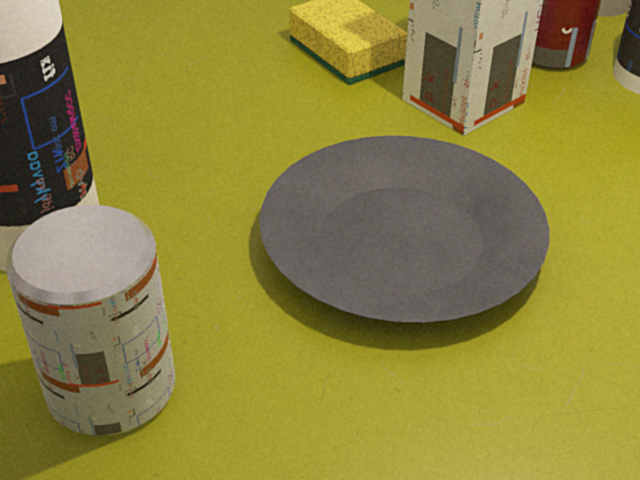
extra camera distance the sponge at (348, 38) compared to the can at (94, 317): 33.2 centimeters
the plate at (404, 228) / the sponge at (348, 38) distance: 21.8 centimeters
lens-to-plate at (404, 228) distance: 62.9 centimeters
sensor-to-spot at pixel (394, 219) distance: 63.6 centimeters
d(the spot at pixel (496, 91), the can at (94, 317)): 40.5 centimeters
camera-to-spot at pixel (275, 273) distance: 60.0 centimeters
